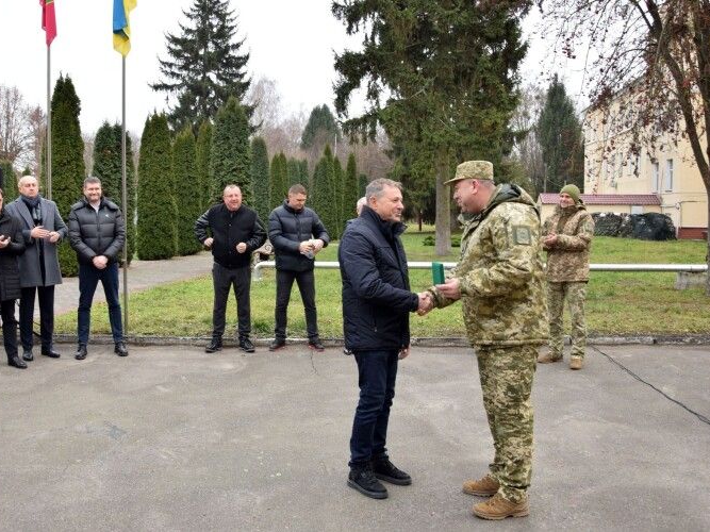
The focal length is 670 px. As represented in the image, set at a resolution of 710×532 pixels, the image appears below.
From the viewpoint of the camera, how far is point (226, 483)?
4229 mm

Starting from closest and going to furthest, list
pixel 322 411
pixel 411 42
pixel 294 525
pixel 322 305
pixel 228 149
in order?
pixel 294 525
pixel 322 411
pixel 322 305
pixel 228 149
pixel 411 42

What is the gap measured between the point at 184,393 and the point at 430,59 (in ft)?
64.1

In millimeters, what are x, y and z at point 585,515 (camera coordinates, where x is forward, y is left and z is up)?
(3793, -1302, -1407)

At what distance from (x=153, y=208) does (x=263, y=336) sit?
47.9ft

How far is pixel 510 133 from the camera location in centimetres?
2805

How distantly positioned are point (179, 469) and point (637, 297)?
1028 cm

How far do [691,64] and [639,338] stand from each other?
5.61 m

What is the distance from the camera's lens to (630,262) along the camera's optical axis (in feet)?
67.7

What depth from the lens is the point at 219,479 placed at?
4.29 m

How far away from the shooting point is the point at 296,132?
70.7 meters

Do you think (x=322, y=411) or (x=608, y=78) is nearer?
(x=322, y=411)

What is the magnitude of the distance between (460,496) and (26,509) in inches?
99.6

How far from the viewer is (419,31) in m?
23.6

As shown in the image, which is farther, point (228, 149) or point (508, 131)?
point (508, 131)

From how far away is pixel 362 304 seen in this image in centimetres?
406

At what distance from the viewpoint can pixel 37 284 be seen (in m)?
7.64

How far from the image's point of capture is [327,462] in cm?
460

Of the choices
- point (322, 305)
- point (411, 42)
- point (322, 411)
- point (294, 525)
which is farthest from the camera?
point (411, 42)

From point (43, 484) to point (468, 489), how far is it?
2640 mm

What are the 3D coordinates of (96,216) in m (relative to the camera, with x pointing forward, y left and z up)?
(7.97, 3.08, 0.59)

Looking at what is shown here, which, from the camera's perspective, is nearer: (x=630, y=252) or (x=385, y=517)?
(x=385, y=517)

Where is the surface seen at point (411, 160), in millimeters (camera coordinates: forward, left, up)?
(24656, -2071, 3890)
